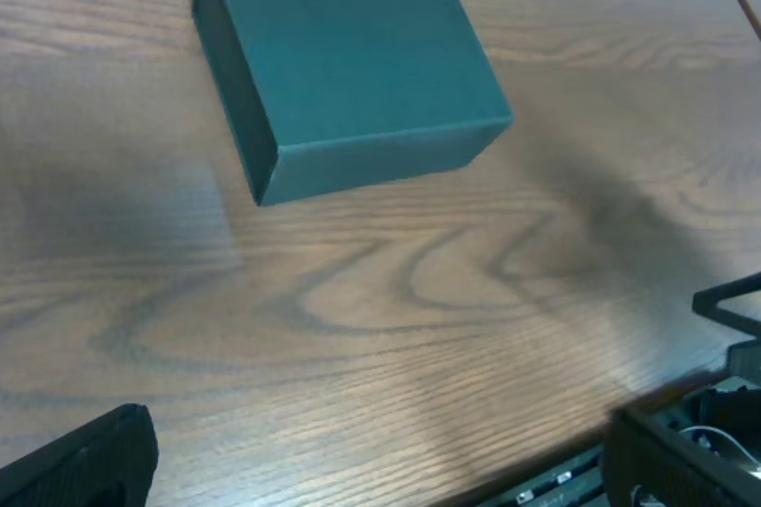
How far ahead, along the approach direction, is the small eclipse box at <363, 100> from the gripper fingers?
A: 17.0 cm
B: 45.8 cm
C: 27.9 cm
C
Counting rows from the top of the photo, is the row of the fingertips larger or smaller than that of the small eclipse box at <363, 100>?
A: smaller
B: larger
B
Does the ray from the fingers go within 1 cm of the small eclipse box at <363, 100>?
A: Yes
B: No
B
